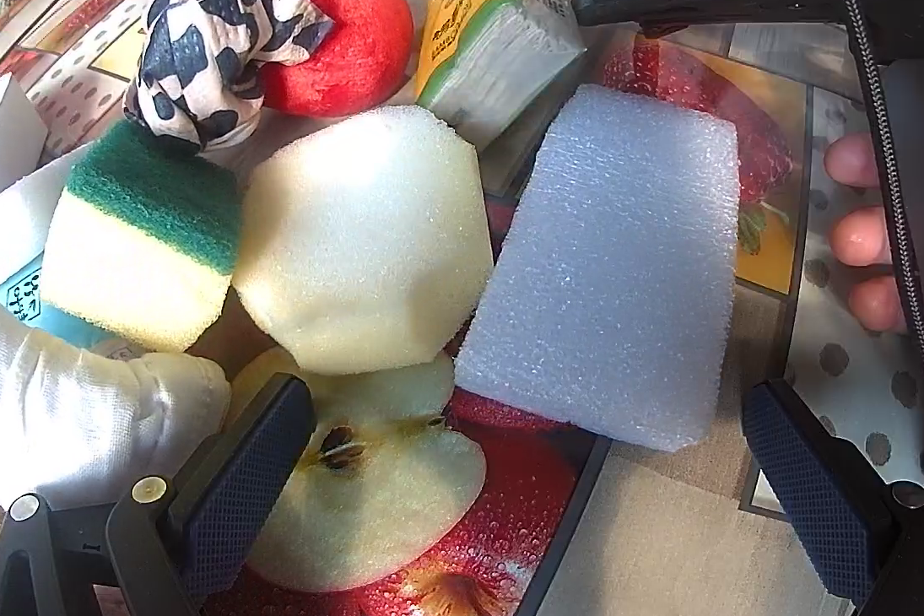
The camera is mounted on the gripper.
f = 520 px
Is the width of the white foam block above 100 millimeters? no
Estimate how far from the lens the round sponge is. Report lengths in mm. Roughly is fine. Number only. 108
